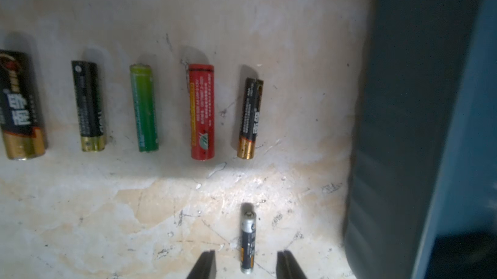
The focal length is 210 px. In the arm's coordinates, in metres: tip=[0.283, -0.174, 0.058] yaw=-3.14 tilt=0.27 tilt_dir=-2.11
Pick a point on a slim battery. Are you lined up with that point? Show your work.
Slim battery: at (248, 236)
Going straight down, the gripper lands at: (242, 210)
Gap right in the image ≈ 0.003 m
Gap up in the image ≈ -0.015 m
Image right, in the arm's axes = (cos(yaw), sin(yaw)) = (cos(-3.14), sin(-3.14)) = (-1.000, -0.002)
Image up, in the arm's axes = (-sin(yaw), cos(yaw)) = (0.002, -1.000)
Move = gap right · image right + gap up · image up = 0.003 · (-1.000, -0.002) + (-0.015) · (0.002, -1.000) = (-0.003, 0.015) m
Target = tip + move = (0.283, -0.174) + (-0.003, 0.015) = (0.280, -0.159) m
Length of the move = √((-0.003)² + 0.015²) = 0.015 m
Lined up (within 0.02 m)? 0.015 < 0.02, so yes
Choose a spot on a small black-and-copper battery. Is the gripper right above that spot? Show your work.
Small black-and-copper battery: at (250, 118)
Going straight down, the gripper lands at: (242, 210)
Gap right in the image ≈ 0.004 m
Gap up in the image ≈ 0.058 m
Image right, in the arm's axes = (cos(yaw), sin(yaw)) = (cos(-3.14), sin(-3.14)) = (-1.000, -0.002)
Image up, in the arm's axes = (-sin(yaw), cos(yaw)) = (0.002, -1.000)
Move = gap right · image right + gap up · image up = 0.004 · (-1.000, -0.002) + 0.058 · (0.002, -1.000) = (-0.004, -0.058) m
Target = tip + move = (0.283, -0.174) + (-0.004, -0.058) = (0.279, -0.232) m
Length of the move = √((-0.004)² + (-0.058)²) = 0.058 m
Lined up (within 0.02 m)? 0.058 ≥ 0.02, so no
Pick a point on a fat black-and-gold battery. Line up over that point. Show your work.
Fat black-and-gold battery: at (13, 104)
Going straight down, the gripper lands at: (242, 210)
Gap right in the image ≈ -0.107 m
Gap up in the image ≈ 0.067 m
Image right, in the arm's axes = (cos(yaw), sin(yaw)) = (cos(-3.14), sin(-3.14)) = (-1.000, -0.002)
Image up, in the arm's axes = (-sin(yaw), cos(yaw)) = (0.002, -1.000)
Move = gap right · image right + gap up · image up = -0.107 · (-1.000, -0.002) + 0.067 · (0.002, -1.000) = (0.107, -0.067) m
Target = tip + move = (0.283, -0.174) + (0.107, -0.067) = (0.390, -0.241) m
Length of the move = √(0.107² + (-0.067)²) = 0.126 m
Lined up before the move (within 0.02 m)? 0.126 ≥ 0.02, so no
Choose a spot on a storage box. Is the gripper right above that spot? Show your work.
Storage box: at (425, 120)
Going straight down, the gripper lands at: (242, 210)
Gap right in the image ≈ 0.062 m
Gap up in the image ≈ 0.061 m
Image right, in the arm's axes = (cos(yaw), sin(yaw)) = (cos(-3.14), sin(-3.14)) = (-1.000, -0.002)
Image up, in the arm's axes = (-sin(yaw), cos(yaw)) = (0.002, -1.000)
Move = gap right · image right + gap up · image up = 0.062 · (-1.000, -0.002) + 0.061 · (0.002, -1.000) = (-0.062, -0.061) m
Target = tip + move = (0.283, -0.174) + (-0.062, -0.061) = (0.221, -0.235) m
Length of the move = √((-0.062)² + (-0.061)²) = 0.087 m
Lined up (within 0.02 m)? 0.087 ≥ 0.02, so no
